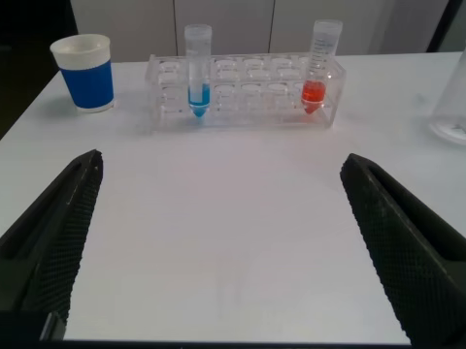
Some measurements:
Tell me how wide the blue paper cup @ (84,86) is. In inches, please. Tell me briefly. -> The breadth of the blue paper cup @ (84,86) is about 2.5 inches.
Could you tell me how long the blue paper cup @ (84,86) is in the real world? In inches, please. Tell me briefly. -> In real life, the blue paper cup @ (84,86) is about 4.3 inches long.
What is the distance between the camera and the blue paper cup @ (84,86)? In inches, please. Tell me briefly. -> The distance between the lens and the blue paper cup @ (84,86) is 16.9 inches.
